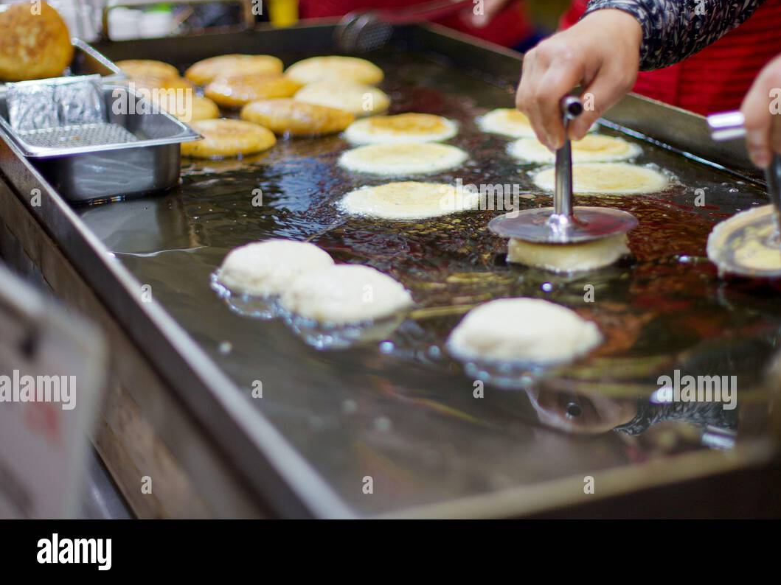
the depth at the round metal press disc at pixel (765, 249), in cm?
Close to 97.4cm.
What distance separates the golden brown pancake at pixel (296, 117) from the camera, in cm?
I'd say 135.1cm.
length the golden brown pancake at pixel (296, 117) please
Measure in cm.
10.2cm, roughly.
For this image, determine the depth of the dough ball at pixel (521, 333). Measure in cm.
Estimated at 90.7cm.
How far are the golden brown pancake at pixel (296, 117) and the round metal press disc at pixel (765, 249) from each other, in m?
~0.528m
